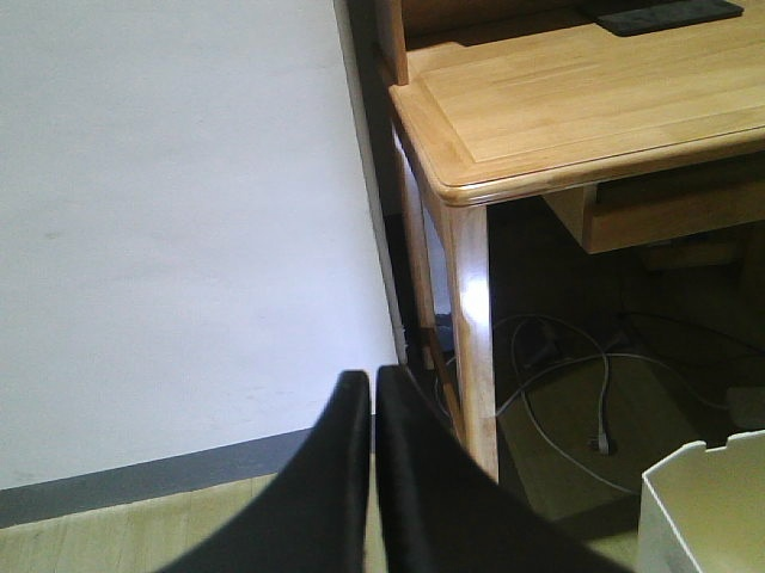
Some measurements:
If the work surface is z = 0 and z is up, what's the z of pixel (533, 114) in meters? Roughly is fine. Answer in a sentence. It's 0.00 m up.
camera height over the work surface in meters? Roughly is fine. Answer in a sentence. The camera is at 0.28 m.
